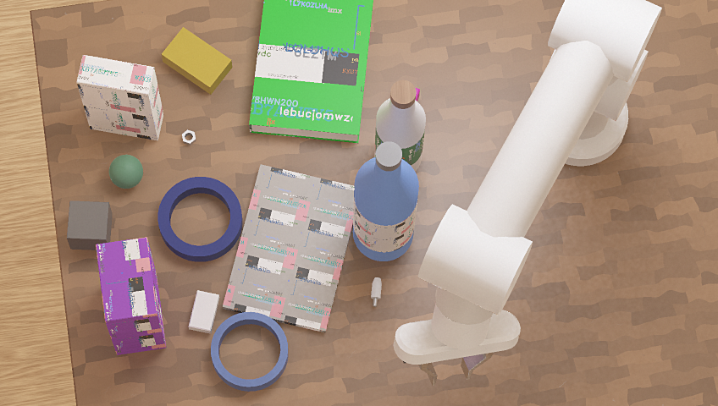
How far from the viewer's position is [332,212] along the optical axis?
2946mm

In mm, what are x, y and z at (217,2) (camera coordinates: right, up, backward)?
(-183, 258, -3042)

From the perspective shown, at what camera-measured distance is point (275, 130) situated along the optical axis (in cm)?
297.7

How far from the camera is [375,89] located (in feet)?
9.869

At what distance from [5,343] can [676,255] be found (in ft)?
4.365

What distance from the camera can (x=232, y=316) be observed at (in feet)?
9.479

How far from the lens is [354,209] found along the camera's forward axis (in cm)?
283.4

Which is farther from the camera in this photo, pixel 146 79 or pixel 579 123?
pixel 146 79

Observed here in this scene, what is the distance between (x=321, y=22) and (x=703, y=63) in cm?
49.2

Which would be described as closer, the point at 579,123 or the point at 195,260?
the point at 579,123

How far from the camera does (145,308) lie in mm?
2748

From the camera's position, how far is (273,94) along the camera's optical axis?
2.971m

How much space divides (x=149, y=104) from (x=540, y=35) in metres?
0.527

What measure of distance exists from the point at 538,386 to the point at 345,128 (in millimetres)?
402

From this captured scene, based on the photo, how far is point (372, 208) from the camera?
2756 mm

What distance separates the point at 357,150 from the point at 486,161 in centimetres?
16.3

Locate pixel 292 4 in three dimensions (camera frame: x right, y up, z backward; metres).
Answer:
(-0.085, 0.253, -3.008)

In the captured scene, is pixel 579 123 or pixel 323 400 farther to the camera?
pixel 323 400

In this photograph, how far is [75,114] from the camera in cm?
299.3

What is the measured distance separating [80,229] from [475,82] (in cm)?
53.8

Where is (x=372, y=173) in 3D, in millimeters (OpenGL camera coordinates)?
(15, 34, -2728)
